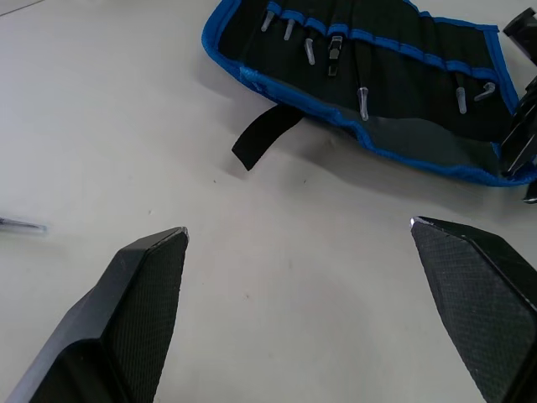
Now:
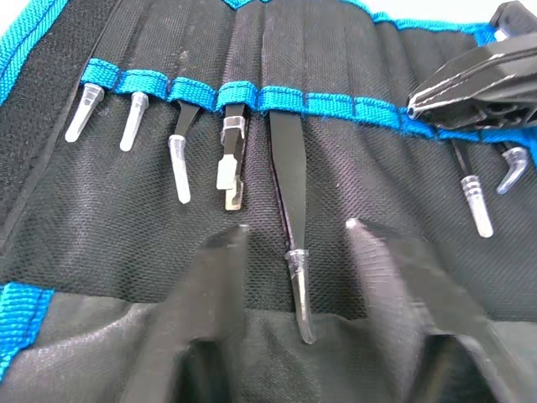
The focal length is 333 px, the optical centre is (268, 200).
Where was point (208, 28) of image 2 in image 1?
[324, 1]
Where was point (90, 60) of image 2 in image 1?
[270, 2]
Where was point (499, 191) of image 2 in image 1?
[475, 98]
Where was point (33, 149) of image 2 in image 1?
[244, 31]
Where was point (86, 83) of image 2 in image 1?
[268, 10]
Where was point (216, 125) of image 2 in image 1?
[325, 42]
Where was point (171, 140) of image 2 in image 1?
[306, 40]
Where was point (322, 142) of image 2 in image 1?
[380, 57]
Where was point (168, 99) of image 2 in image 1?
[304, 25]
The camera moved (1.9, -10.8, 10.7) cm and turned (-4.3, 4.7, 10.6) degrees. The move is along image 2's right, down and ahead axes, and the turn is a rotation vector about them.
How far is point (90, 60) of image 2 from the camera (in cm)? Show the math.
Match in image 1: (270, 2)
Lens distortion: small
With the camera's turn undone = (270, 2) rotated by (4.3, -4.7, -10.6) degrees = (201, -29)
Shift in x = 201 − 90 = 111 px
Pixels from centre = 201 − 268 = -67 px
Depth = (focal length × move right − pixels from centre × move ahead) / shift = (333 × 1.9 − (-67) × 10.7) / 111 = (632.7 − (-716.9)) / 111 = 1349.6 / 111 = 12.2 cm
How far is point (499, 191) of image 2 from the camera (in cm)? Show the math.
Match in image 1: (475, 98)
Lens distortion: small
With the camera's turn undone = (475, 98) rotated by (4.3, -4.7, -10.6) degrees = (421, 41)
Shift in y = 41 − 191 = -150 px
Pixels from centre = 41 − 200 = -159 px
Depth = (focal length × move down − pixels from centre × move ahead) / shift = (333 × (-10.8) − (-159) × 10.7) / (-150) = (-3596.4 − (-1701.3)) / (-150) = -1895.1 / (-150) = 12.6 cm
